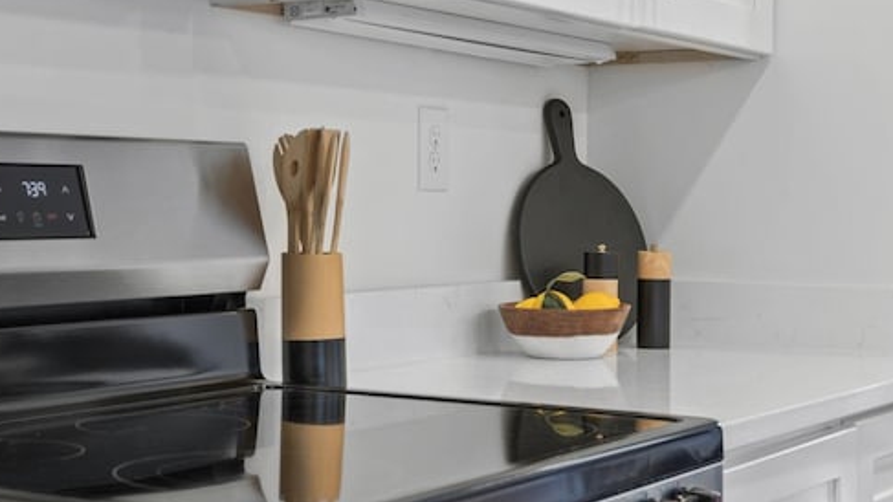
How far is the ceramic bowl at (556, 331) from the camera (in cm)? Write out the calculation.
Endpoints: (499, 314), (629, 314)
Physical size ≈ 18.9 cm
Size in the image = 629 - 499 = 130 px
Focal length ≈ 1620 px
Depth = focal length * physical size / size in the image = 1620 * 18.9 / 130 = 235.5 cm
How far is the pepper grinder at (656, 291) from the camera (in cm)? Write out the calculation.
Endpoints: (654, 247), (653, 349)
Physical size ≈ 16.4 cm
Size in the image = sqrt((654 - 653)^2 + (349 - 247)^2) = 102 px
Depth = focal length * physical size / size in the image = 1620 * 16.4 / 102 = 260.5 cm
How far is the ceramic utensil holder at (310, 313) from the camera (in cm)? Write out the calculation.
Endpoints: (311, 254), (315, 388)
Physical size ≈ 15.6 cm
Size in the image = sqrt((315 - 311)^2 + (388 - 254)^2) = 134 px
Depth = focal length * physical size / size in the image = 1620 * 15.6 / 134 = 188.6 cm
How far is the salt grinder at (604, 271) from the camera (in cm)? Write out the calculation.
Endpoints: (601, 244), (601, 293)
Physical size ≈ 7.7 cm
Size in the image = 293 - 244 = 49 px
Depth = focal length * physical size / size in the image = 1620 * 7.7 / 49 = 254.6 cm
